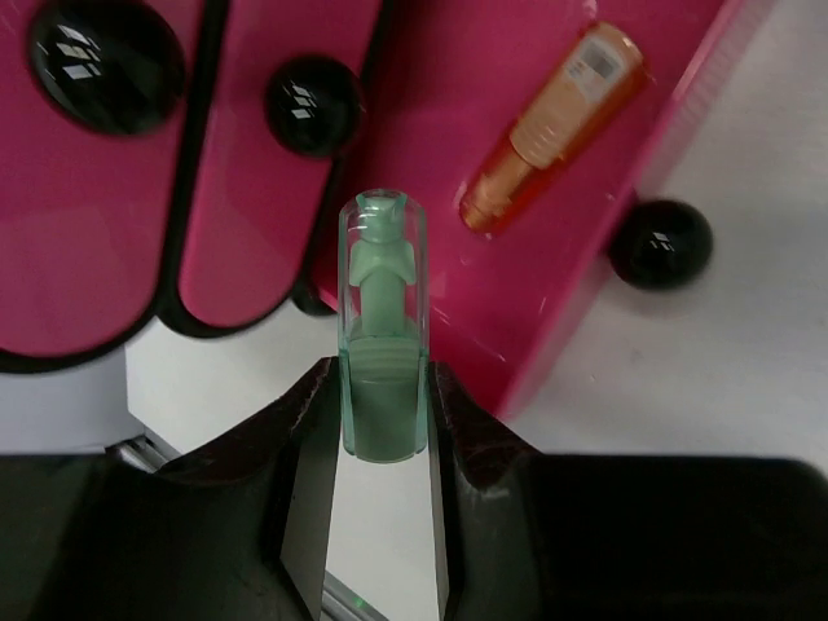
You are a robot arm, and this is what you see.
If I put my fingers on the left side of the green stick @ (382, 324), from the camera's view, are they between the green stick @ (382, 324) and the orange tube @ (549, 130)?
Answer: no
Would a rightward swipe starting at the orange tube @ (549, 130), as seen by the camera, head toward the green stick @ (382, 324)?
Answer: no
